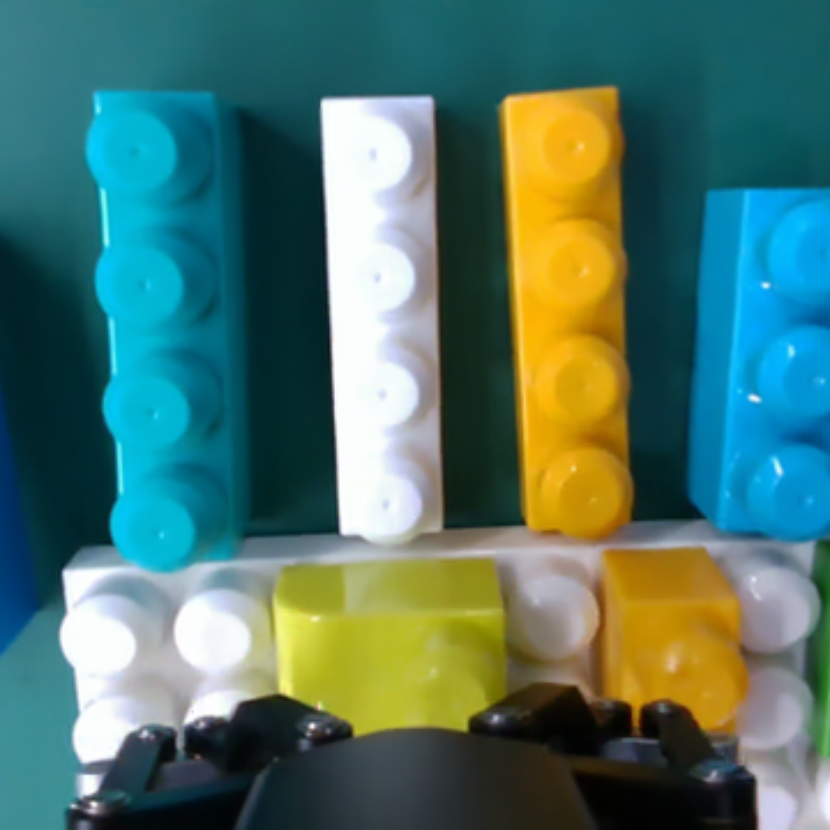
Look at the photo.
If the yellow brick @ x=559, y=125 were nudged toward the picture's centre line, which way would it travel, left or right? left
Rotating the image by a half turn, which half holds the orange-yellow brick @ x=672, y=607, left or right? left
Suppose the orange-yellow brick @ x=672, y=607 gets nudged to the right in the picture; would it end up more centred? no
